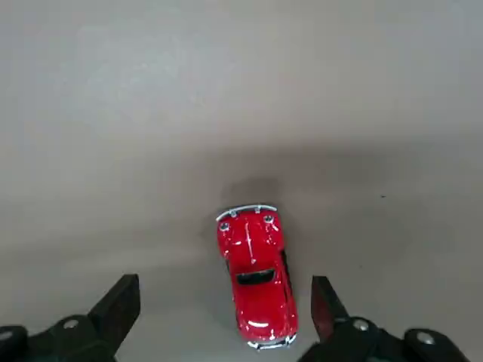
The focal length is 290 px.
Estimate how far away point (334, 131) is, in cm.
20.2
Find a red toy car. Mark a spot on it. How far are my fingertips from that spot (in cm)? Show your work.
Where the fingertips would meet: pixel (227, 280), depth ~ 15.6 cm
Red toy car: pixel (250, 237), depth ~ 19.6 cm
Forward = object depth - fingertip depth = 19.6 - 15.6 = 4.0 cm
Right of the fingertips ~ 1.4 cm
Down from the fingertips ~ -1.5 cm
Distance = sqrt(forward**2 + right**2 + down**2) = sqrt(4.0**2 + 1.4**2 + (-1.5)**2) = 4.5 cm
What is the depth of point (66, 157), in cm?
21.3
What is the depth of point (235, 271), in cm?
19.7
